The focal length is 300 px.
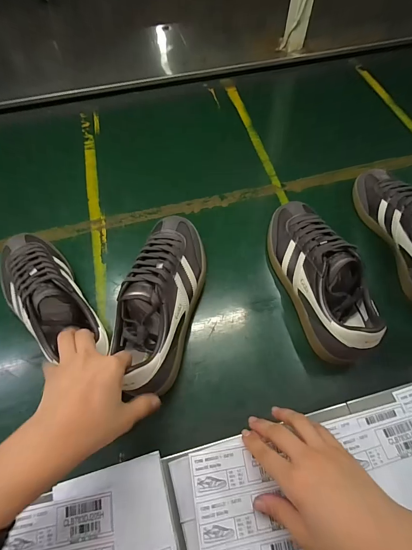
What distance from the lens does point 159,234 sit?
44.7 cm

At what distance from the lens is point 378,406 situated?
1.214 ft

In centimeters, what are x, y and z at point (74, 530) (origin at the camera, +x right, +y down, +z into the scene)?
(-13.1, 25.4, 29.9)

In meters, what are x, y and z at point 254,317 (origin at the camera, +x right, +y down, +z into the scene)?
(0.074, 0.064, 0.451)

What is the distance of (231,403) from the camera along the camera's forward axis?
0.391 metres

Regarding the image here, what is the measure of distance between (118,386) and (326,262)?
286 mm

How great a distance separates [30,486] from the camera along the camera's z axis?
8.60 inches

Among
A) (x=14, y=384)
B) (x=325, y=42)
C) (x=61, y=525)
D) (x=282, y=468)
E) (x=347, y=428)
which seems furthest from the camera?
(x=325, y=42)

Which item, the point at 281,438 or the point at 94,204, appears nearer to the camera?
the point at 281,438

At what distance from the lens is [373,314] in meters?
0.381

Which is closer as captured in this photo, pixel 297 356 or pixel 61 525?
pixel 61 525

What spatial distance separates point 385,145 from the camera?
67.4 centimetres

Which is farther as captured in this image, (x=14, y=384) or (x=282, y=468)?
(x=14, y=384)

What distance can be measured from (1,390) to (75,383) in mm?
223

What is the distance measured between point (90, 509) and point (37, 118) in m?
0.766

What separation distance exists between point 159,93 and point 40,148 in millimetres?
326

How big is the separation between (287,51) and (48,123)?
0.623m

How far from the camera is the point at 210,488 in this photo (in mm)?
305

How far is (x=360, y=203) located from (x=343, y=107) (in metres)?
0.320

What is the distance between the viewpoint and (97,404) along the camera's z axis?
265mm

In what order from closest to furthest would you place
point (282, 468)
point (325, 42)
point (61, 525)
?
1. point (282, 468)
2. point (61, 525)
3. point (325, 42)

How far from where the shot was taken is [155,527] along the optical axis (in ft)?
0.986

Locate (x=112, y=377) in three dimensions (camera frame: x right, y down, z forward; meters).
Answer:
(-0.089, 0.097, 0.285)
